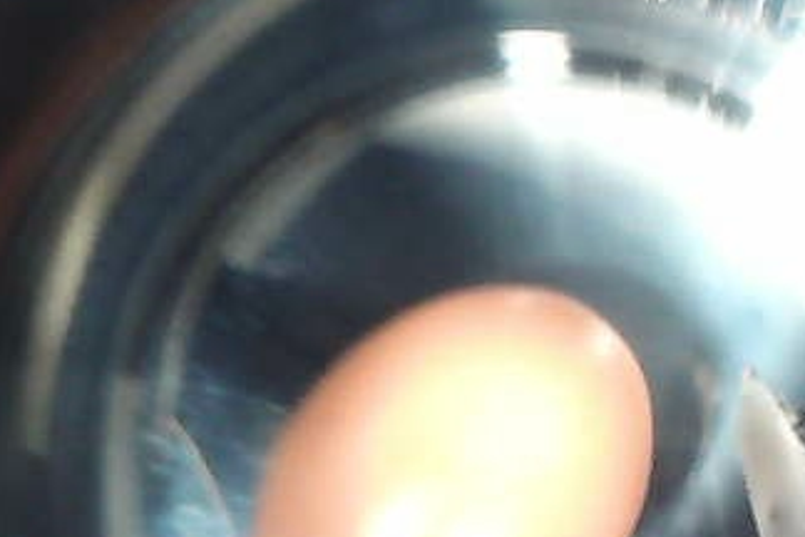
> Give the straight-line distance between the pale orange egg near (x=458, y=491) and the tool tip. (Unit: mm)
13
